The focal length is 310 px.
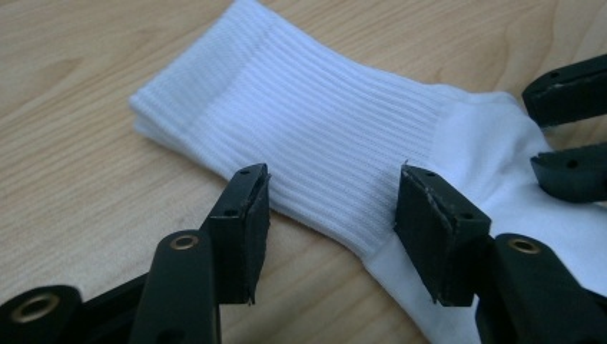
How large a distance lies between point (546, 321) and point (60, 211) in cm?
13.3

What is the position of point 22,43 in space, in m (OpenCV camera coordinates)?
(-0.124, -0.057, 0.136)

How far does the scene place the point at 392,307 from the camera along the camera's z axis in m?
0.10

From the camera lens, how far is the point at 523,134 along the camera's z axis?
10.4cm

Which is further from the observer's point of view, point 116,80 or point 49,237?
point 116,80

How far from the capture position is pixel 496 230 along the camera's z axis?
0.302 feet

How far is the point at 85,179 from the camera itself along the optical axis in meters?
0.11

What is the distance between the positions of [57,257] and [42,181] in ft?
0.10

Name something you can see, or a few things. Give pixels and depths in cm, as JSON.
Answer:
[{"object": "ribbed leg", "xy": [315, 135], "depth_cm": 10.5}]

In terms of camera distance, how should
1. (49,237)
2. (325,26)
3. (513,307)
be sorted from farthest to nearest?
(325,26) → (49,237) → (513,307)

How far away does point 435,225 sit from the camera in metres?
0.07

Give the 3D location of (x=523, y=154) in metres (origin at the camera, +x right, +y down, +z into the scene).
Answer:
(0.074, -0.006, 0.104)

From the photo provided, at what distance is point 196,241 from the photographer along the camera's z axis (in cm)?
6.5

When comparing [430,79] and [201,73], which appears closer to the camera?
[201,73]

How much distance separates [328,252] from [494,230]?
5.1cm

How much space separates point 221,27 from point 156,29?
0.04 metres

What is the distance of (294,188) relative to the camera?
0.10 metres

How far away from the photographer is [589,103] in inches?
4.64
